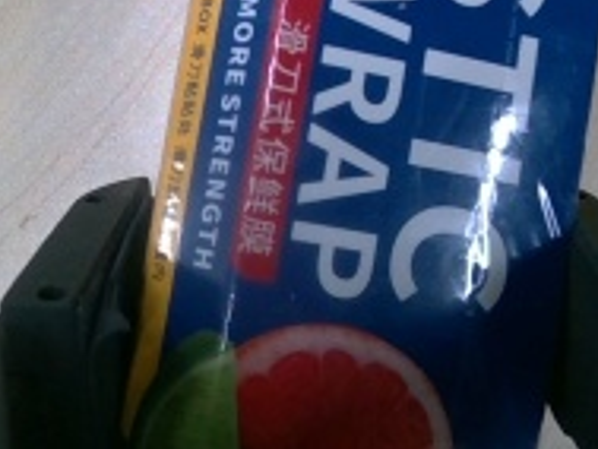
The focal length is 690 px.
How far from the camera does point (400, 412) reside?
72mm

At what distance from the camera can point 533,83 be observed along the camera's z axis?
73 millimetres

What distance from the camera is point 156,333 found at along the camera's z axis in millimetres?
73

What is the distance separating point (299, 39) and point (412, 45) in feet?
0.039

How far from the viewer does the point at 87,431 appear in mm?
69

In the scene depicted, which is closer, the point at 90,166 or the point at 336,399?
the point at 336,399

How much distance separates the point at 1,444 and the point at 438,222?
45 mm

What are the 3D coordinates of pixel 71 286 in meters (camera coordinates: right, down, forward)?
(-0.023, 0.006, 0.069)

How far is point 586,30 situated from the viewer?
74 millimetres

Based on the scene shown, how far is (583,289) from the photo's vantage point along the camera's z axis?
0.078 metres

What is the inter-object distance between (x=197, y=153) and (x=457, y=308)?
32mm

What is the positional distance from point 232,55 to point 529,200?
3.5cm

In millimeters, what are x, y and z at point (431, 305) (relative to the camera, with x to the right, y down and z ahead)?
(13, 8, 72)

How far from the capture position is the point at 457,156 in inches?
2.81

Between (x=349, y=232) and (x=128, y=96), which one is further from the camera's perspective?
(x=128, y=96)

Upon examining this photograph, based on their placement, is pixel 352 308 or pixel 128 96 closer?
pixel 352 308

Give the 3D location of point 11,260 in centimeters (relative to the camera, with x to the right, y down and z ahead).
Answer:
(-5.4, 0.7, 12.7)

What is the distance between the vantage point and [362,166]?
0.071 meters

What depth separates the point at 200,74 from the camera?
7.3 cm

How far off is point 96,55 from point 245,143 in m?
0.070

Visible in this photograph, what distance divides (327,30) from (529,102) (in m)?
0.023
